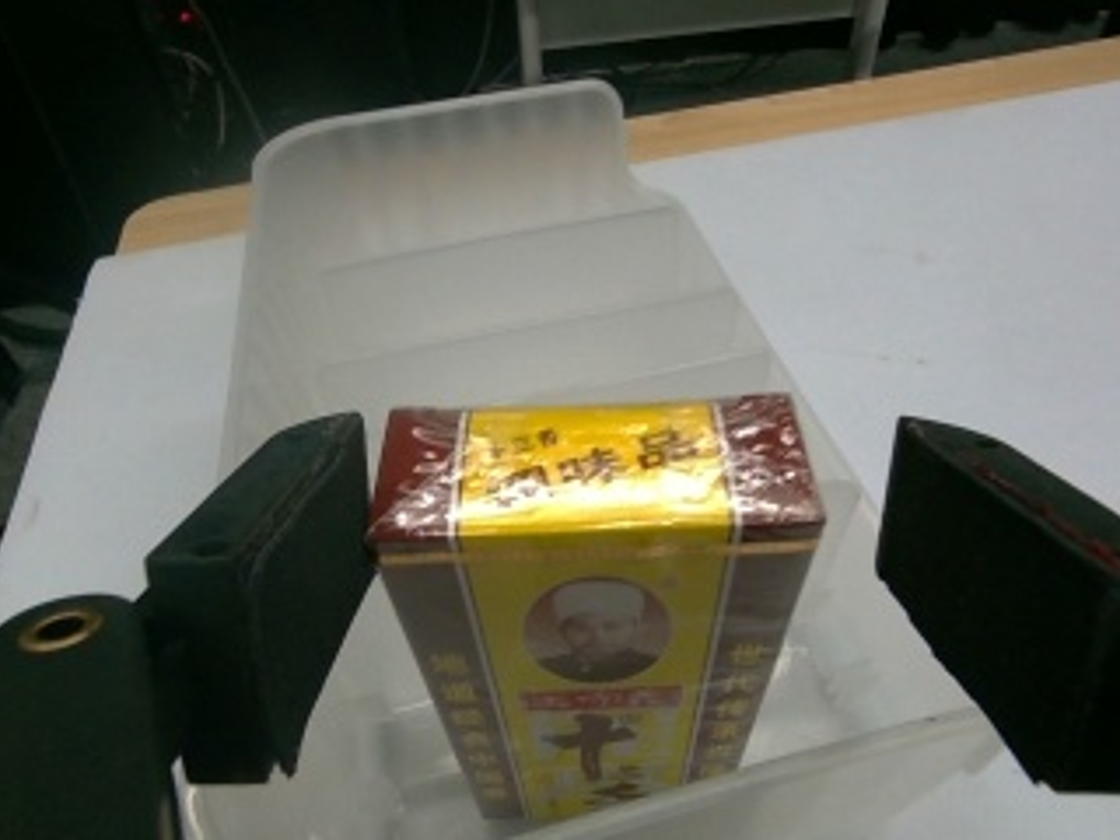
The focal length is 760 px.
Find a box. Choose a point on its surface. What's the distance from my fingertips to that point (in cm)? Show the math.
Where the fingertips would meet: at (618, 470), depth ≈ 11.4 cm
Box: at (596, 533), depth ≈ 10.0 cm
Forward = object depth - fingertip depth = 10.0 - 11.4 = -1.4 cm
Right of the fingertips ≈ -0.4 cm
Down from the fingertips ≈ 0.7 cm
Straight-line distance = √(forward² + right² + down²) = √((-1.4)² + (-0.4)² + 0.7²) = 1.6 cm
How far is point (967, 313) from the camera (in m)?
0.309
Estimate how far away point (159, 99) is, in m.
1.241
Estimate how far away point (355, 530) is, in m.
0.090
